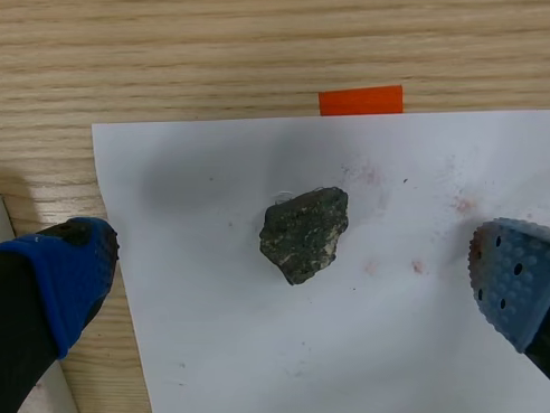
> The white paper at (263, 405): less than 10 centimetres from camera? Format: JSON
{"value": false}
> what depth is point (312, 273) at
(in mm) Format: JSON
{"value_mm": 109}
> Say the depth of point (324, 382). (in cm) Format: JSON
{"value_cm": 14.6}
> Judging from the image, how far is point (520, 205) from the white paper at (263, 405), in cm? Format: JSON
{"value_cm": 10.5}
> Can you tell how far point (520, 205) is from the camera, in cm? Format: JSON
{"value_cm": 11.7}
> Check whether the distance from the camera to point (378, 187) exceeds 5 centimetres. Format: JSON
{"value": true}
